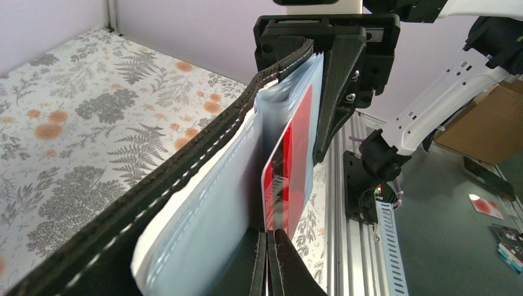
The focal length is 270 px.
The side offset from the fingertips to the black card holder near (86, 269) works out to 2.8 centimetres left.
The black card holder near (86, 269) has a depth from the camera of 4.0 centimetres.
